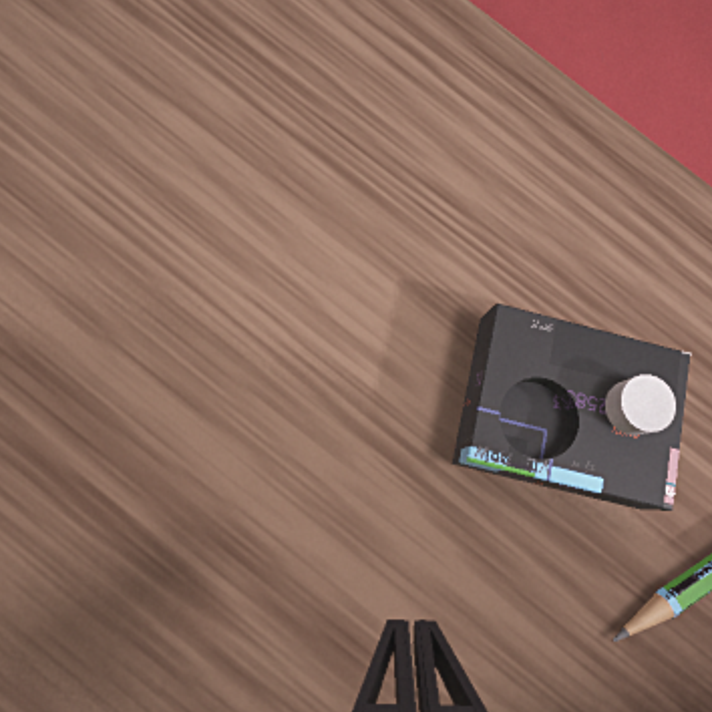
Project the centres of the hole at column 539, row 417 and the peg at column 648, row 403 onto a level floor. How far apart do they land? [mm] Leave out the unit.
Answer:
31
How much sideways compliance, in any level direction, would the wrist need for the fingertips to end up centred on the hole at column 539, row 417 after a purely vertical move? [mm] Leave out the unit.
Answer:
74
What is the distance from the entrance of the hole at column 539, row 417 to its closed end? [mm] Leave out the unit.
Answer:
8
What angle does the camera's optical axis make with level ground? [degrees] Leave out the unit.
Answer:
76
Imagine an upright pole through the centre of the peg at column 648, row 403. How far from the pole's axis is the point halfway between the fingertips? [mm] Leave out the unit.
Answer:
101
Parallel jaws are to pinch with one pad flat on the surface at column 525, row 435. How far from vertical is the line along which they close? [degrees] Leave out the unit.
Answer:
0
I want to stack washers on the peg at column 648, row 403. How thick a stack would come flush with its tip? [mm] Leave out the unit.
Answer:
10
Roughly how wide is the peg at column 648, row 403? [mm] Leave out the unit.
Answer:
18
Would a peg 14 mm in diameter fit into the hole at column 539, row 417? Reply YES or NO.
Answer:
YES
